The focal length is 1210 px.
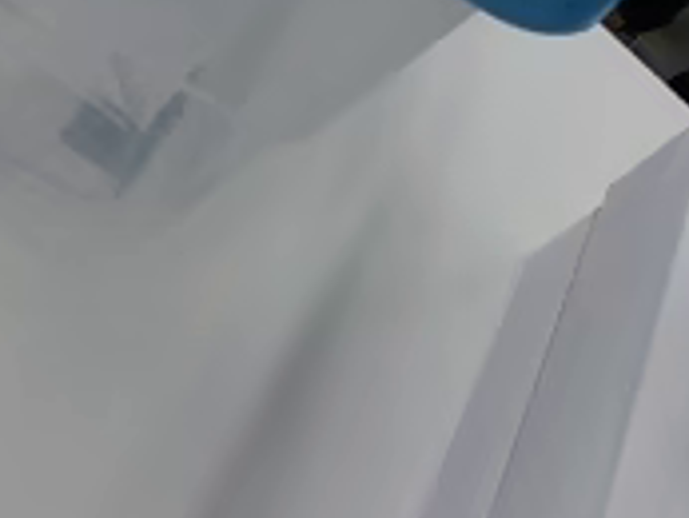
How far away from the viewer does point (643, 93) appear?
0.616m

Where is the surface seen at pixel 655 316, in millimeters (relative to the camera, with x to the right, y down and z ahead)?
(92, 17, 361)

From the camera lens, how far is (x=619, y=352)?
1.193 feet

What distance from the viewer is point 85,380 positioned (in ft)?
1.130

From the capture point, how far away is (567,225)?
1.717 ft

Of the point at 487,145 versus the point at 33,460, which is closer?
the point at 33,460

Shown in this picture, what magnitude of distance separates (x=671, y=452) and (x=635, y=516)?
2.8 centimetres

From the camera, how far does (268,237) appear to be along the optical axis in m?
0.415

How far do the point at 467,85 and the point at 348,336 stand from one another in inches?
6.35

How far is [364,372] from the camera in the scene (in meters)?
0.414

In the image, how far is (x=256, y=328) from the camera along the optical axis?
39.3 centimetres

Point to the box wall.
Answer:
(33,9)

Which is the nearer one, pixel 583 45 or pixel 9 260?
pixel 9 260

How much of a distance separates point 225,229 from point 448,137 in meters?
0.136

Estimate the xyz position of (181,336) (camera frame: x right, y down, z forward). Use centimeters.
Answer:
(-5.1, 2.4, 37.3)

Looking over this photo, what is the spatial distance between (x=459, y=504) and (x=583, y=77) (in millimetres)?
276

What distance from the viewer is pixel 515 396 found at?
0.409 m
